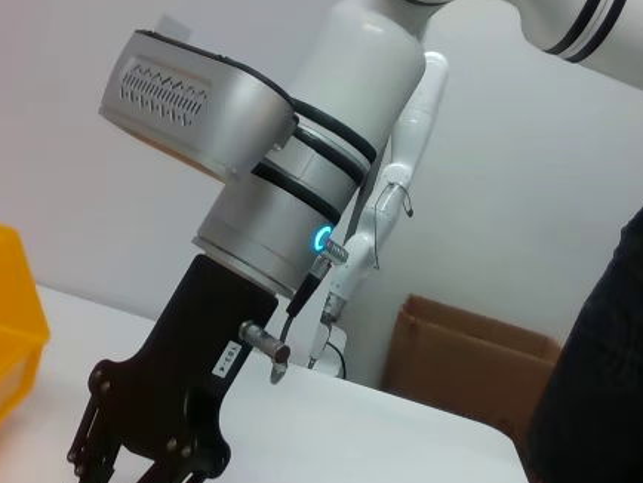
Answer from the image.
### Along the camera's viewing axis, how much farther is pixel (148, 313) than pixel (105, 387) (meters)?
Roughly 0.43 meters

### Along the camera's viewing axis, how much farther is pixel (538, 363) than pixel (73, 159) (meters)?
Roughly 1.78 meters

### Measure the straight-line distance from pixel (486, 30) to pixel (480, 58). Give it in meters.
Roughly 0.08 meters

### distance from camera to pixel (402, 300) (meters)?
Roughly 2.99 meters

